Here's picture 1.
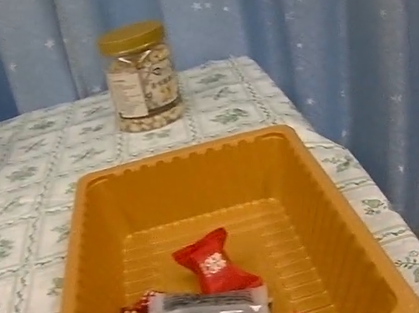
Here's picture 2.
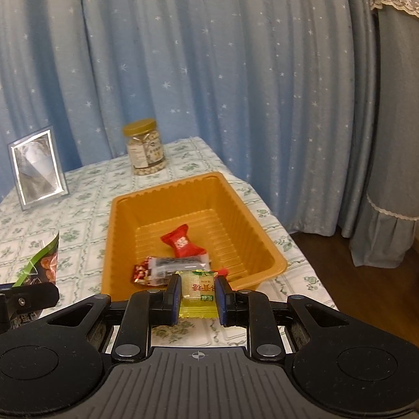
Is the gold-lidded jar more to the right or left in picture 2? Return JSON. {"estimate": "left"}
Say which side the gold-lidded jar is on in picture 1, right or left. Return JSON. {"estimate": "left"}
